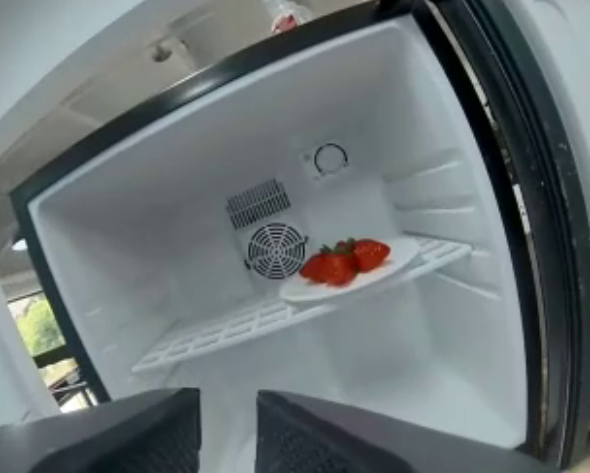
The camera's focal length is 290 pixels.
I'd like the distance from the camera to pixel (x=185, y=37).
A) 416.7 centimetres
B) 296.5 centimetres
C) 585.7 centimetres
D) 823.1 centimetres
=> B
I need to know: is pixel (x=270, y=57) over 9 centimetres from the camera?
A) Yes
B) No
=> A
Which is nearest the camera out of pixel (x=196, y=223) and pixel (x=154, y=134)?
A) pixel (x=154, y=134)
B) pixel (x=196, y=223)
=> A
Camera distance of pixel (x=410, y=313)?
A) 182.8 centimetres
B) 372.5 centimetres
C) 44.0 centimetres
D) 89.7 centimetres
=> C
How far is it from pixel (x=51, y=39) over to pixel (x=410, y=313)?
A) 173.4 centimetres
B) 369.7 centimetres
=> A
